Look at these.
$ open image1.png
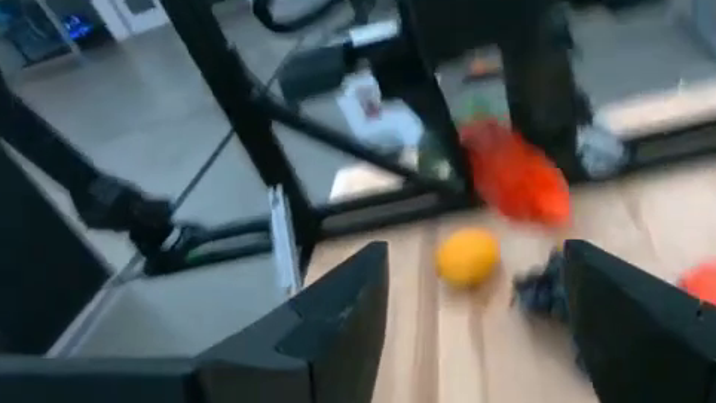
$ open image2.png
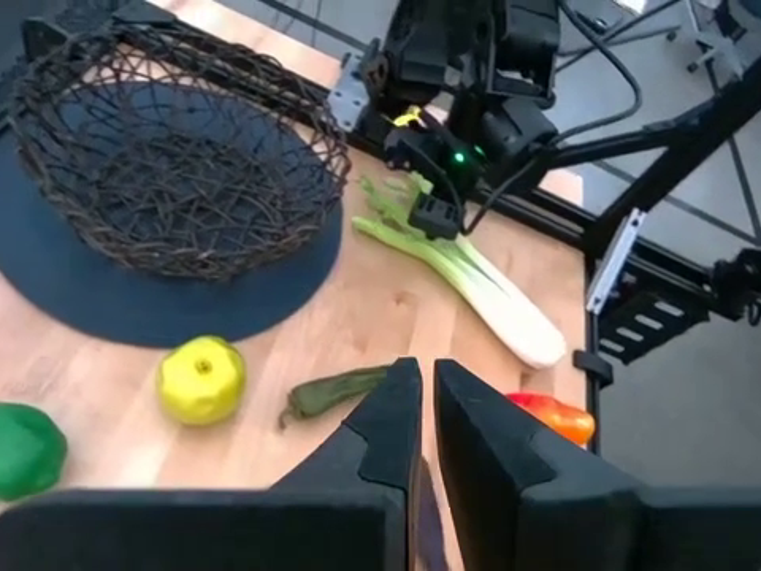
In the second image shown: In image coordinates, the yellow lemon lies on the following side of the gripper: left.
